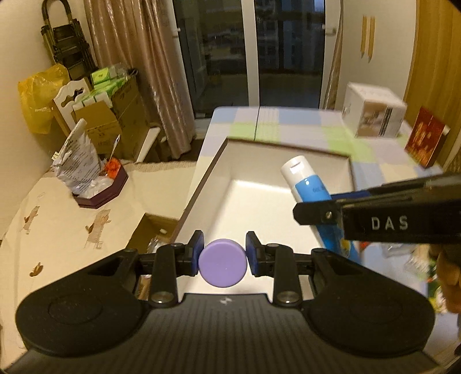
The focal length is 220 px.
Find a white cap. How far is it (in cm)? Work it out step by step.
Location: (295, 170)
Endpoints: (290, 159), (302, 180)
Apparent span = sqrt((302 - 290)^2 + (180 - 159)^2) = 24 px
True span: about 2.2 cm
Depth = focal length * true span / apparent span = 220 * 2.2 / 24 = 20.2 cm
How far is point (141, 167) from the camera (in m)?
1.02
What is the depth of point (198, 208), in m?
0.34
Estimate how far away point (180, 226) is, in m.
0.29
